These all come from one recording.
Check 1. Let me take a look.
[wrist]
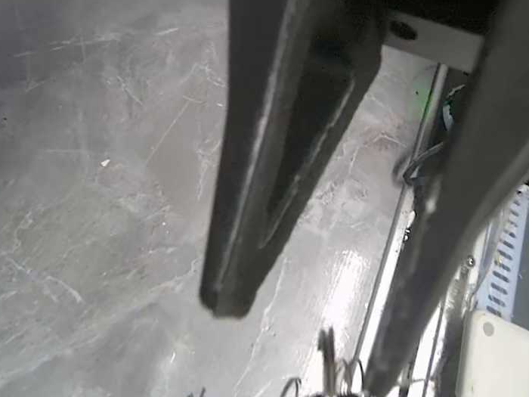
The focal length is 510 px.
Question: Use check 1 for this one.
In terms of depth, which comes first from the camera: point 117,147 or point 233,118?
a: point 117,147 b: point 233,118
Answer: b: point 233,118

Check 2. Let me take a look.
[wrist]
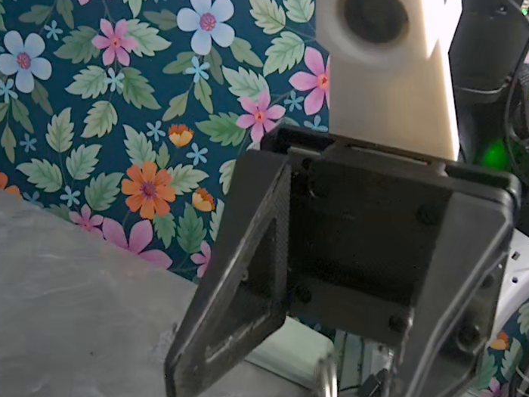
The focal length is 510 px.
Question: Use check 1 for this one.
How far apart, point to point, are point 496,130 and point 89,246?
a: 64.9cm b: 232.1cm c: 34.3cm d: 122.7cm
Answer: c: 34.3cm

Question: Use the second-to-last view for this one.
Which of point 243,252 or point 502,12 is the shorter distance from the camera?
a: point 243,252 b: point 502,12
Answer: b: point 502,12

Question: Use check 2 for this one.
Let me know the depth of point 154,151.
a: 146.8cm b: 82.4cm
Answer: b: 82.4cm

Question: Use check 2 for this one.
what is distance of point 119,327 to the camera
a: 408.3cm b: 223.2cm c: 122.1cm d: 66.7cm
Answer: d: 66.7cm

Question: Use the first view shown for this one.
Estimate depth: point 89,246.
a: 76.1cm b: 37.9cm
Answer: b: 37.9cm

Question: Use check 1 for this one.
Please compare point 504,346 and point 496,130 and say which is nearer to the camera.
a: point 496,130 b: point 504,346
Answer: a: point 496,130

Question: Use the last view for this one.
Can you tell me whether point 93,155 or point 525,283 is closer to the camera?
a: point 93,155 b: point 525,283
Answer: b: point 525,283

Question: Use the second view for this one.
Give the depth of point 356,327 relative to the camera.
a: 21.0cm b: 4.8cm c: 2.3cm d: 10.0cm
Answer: a: 21.0cm

